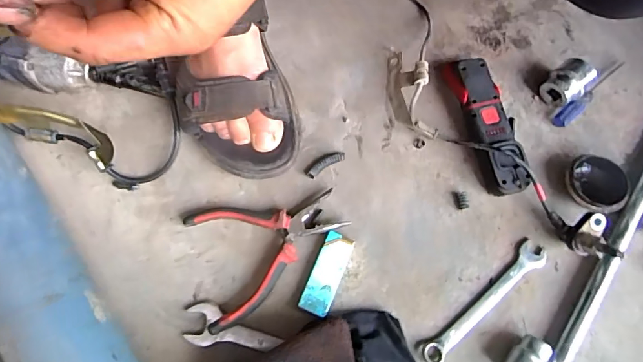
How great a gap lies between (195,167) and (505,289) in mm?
325

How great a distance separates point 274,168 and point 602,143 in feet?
1.152

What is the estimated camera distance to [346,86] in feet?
1.517

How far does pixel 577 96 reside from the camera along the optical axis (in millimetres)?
432

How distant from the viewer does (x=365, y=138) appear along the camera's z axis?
0.441m

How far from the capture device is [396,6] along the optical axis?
0.499 m

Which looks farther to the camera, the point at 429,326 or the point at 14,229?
the point at 429,326

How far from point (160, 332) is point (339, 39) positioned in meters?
0.361

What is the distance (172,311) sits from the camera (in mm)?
385

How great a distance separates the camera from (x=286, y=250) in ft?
1.256

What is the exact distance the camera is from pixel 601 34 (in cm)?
48.0

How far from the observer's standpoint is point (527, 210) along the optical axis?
418 mm

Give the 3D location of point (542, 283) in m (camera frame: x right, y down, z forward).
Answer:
(0.209, 0.096, 0.398)

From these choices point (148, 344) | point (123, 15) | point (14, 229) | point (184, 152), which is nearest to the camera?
point (123, 15)

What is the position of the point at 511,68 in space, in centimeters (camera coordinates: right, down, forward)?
(22.1, -13.2, 47.2)

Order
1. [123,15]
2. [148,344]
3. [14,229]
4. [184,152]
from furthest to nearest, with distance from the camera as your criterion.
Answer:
1. [184,152]
2. [148,344]
3. [14,229]
4. [123,15]

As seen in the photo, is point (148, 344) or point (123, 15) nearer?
point (123, 15)

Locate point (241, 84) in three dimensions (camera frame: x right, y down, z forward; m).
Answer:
(-0.075, -0.091, 0.381)

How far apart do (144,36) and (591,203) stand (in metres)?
0.407

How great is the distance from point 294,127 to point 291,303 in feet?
0.557

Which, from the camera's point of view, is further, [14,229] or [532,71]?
[532,71]

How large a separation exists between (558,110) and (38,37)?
0.466 m

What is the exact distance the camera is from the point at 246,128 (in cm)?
40.3
